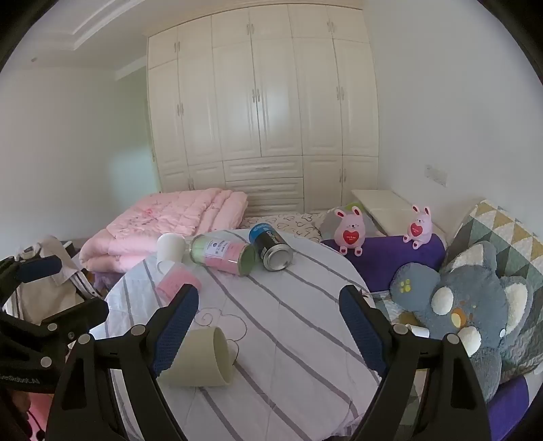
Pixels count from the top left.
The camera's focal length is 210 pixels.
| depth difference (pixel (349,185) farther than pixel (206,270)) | 153.0 centimetres |
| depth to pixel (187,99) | 168.3 centimetres |
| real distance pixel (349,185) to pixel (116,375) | 217.2 centimetres |
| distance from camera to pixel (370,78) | 142.3 centimetres |
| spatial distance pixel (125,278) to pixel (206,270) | 21.9 centimetres |
